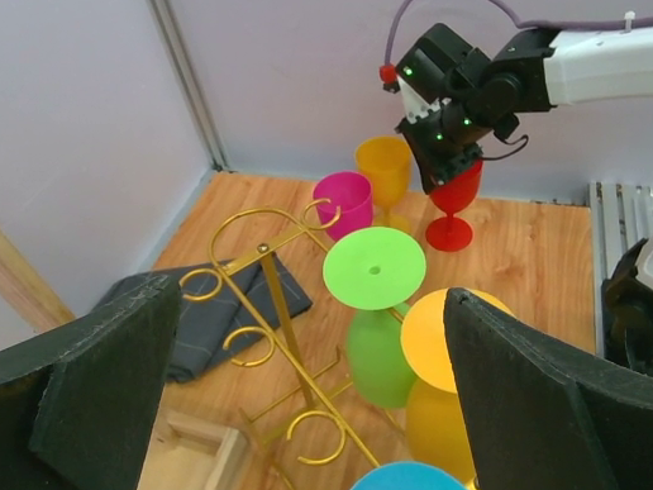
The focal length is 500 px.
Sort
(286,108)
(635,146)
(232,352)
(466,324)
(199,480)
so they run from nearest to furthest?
(466,324)
(199,480)
(232,352)
(635,146)
(286,108)

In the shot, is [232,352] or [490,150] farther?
[490,150]

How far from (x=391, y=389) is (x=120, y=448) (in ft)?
1.146

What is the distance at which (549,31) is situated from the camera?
45.3cm

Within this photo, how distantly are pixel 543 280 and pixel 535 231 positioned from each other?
10.1 centimetres

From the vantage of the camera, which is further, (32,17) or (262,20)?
(262,20)

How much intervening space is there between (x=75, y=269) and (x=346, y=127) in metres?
0.527

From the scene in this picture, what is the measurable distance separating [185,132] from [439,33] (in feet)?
2.008

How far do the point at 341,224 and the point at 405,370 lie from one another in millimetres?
301

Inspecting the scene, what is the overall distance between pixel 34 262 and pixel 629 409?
2.522 ft

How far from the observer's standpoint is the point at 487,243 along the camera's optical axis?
79.8cm

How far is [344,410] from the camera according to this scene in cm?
64.7

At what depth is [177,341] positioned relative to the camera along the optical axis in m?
0.718

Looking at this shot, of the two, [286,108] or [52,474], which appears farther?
[286,108]

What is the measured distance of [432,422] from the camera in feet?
1.214

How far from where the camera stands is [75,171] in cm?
73.0

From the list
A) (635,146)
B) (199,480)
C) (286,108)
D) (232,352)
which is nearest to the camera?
(199,480)

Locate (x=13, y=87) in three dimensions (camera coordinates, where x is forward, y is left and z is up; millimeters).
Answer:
(614, 406, 203)

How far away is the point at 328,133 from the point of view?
943 mm

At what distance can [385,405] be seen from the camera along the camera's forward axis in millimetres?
458

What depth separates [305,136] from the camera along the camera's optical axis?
967mm

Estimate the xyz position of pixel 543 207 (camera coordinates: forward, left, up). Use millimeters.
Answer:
(833, -362, 64)

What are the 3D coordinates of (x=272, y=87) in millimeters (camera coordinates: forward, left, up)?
(903, 100, 290)
